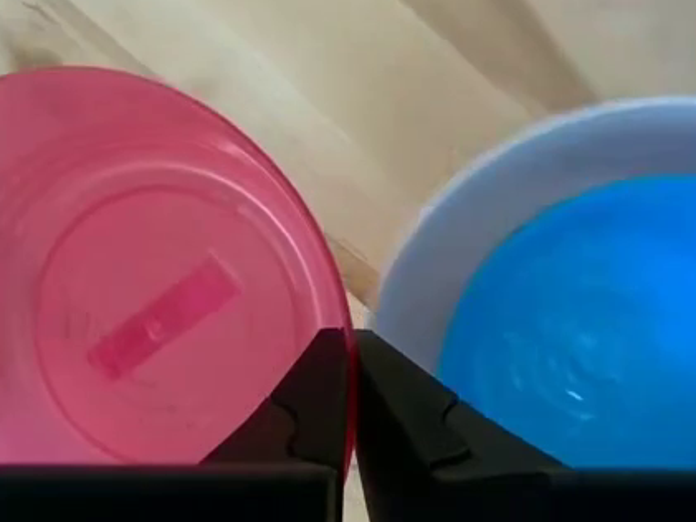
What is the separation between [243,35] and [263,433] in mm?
186

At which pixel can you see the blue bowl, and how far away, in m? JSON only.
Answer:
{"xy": [612, 332], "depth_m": 0.194}

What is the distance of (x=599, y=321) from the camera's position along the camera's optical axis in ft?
0.63

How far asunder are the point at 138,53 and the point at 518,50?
0.15m

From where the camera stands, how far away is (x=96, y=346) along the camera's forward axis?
13.5cm

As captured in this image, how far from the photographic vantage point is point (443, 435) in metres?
0.07

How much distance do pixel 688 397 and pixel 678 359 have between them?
13 millimetres

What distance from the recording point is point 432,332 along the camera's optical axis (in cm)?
17.9

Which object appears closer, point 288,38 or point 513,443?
point 513,443

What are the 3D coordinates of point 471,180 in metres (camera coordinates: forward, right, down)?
(0.151, 0.034, -0.022)

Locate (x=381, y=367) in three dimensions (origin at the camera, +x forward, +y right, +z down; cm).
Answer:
(8.6, 0.5, 1.7)

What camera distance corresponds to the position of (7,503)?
0.03m

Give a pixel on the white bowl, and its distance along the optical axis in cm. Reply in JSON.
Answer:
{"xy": [430, 250], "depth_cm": 16.0}

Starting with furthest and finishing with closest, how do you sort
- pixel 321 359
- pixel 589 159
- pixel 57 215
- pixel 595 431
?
1. pixel 595 431
2. pixel 589 159
3. pixel 57 215
4. pixel 321 359

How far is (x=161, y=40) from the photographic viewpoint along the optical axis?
8.40 inches

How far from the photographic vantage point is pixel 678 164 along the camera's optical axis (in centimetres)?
15.4

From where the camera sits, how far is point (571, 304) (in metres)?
0.19

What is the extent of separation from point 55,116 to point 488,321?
0.482 feet
